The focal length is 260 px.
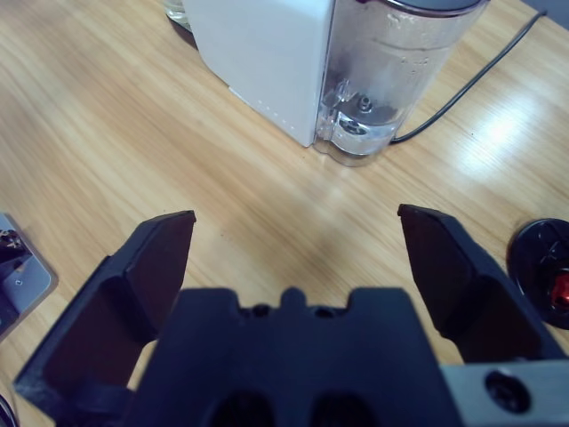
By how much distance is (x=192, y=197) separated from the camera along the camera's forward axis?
0.278 metres

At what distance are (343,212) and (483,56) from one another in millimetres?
294

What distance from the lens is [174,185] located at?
0.282 m

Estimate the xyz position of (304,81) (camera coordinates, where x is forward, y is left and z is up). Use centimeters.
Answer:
(21.4, -1.0, 11.7)

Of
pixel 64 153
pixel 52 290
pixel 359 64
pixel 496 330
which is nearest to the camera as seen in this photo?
pixel 496 330

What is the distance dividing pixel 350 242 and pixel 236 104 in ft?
0.687

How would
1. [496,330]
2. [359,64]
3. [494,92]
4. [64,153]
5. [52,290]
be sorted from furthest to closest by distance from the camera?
[494,92], [64,153], [52,290], [359,64], [496,330]

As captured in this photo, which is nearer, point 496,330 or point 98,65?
point 496,330

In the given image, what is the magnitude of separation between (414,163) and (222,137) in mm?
218

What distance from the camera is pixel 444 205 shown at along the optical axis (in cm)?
28.0

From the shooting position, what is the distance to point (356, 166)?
0.952 feet

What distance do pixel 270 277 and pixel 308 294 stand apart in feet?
0.132

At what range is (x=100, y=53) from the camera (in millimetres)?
333

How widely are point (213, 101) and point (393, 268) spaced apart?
275 millimetres

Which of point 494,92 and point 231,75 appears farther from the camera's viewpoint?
point 494,92

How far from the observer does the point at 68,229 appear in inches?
10.45

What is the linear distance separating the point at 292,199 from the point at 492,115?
266 millimetres

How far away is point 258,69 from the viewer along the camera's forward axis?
24.7 centimetres

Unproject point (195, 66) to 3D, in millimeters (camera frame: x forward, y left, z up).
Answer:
(329, 121, 199)

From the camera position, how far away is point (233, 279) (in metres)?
0.254

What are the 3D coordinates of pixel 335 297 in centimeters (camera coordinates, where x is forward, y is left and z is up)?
(25.1, -4.2, -6.8)

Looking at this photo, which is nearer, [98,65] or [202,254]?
[202,254]

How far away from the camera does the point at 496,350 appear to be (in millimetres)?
68
